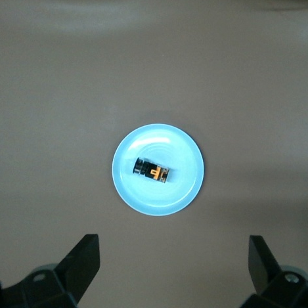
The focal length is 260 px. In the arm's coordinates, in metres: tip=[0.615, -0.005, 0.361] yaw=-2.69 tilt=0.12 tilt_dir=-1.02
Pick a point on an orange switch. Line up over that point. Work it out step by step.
Orange switch: at (152, 170)
Spot straight below the gripper: (188, 188)
Offset right in the image: about -0.065 m
Offset up in the image: about 0.039 m
Image right, in the arm's axes = (cos(yaw), sin(yaw)) = (cos(-2.69), sin(-2.69)) = (-0.900, -0.436)
Image up, in the arm's axes = (-sin(yaw), cos(yaw)) = (0.436, -0.900)
Move = offset right * image right + offset up * image up = -0.065 * (-0.900, -0.436) + 0.039 * (0.436, -0.900) = (0.076, -0.007) m
Target = tip + move = (0.615, -0.005) + (0.076, -0.007) = (0.691, -0.012) m
Length of the move = sqrt(0.076^2 + (-0.007)^2) = 0.076 m
Already lined up (within 0.02 m)? 0.076 >= 0.02, so no
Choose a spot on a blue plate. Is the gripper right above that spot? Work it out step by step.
Blue plate: at (155, 197)
Spot straight below the gripper: (188, 188)
Offset right in the image: about -0.068 m
Offset up in the image: about -0.018 m
Image right, in the arm's axes = (cos(yaw), sin(yaw)) = (cos(-2.69), sin(-2.69)) = (-0.900, -0.436)
Image up, in the arm's axes = (-sin(yaw), cos(yaw)) = (0.436, -0.900)
Move = offset right * image right + offset up * image up = -0.068 * (-0.900, -0.436) + (-0.018) * (0.436, -0.900) = (0.053, 0.046) m
Target = tip + move = (0.615, -0.005) + (0.053, 0.046) = (0.668, 0.041) m
Length of the move = sqrt(0.053^2 + 0.046^2) = 0.070 m
Lined up (within 0.02 m)? 0.070 >= 0.02, so no
